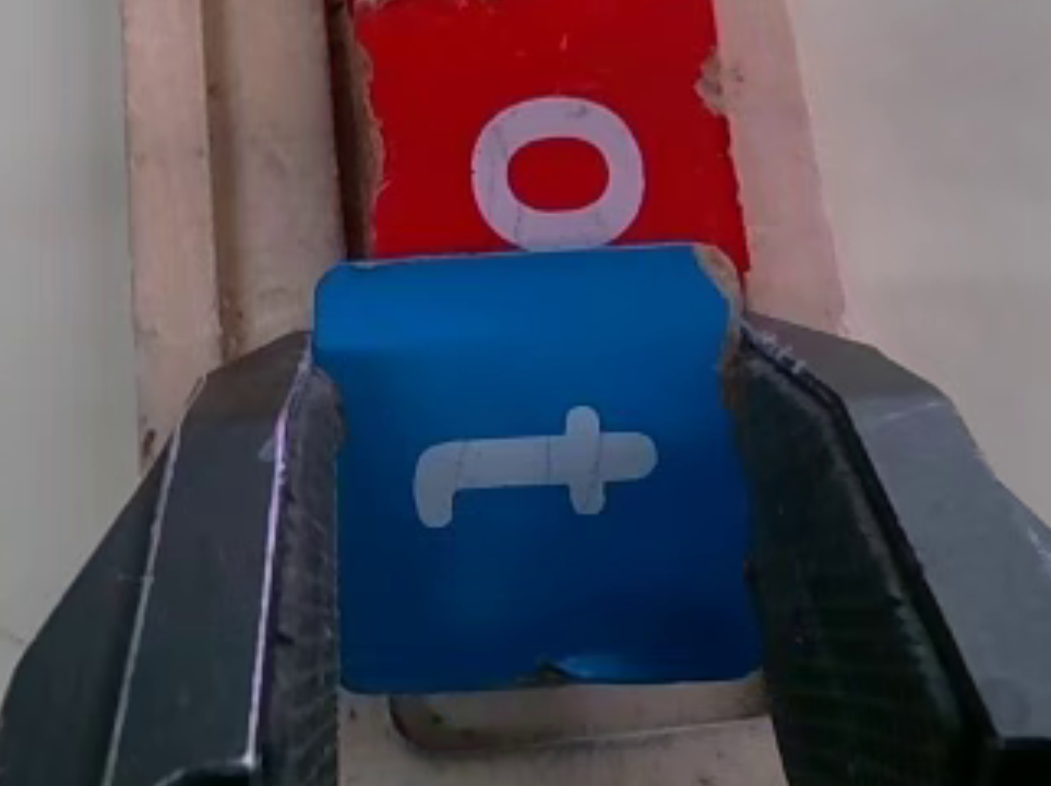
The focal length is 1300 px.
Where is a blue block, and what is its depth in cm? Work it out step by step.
Position in the image: (505, 378)
Opposite edges: (520, 257), (549, 678)
Size in pixels = sqrt((549 - 520)^2 + (678 - 257)^2) = 422 px
True size ≈ 3.1 cm
Depth = focal length * true size / size in pixels = 1300 * 3.1 / 422 = 9.5 cm
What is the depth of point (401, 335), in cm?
9.4
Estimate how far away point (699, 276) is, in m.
0.094
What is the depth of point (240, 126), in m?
0.115
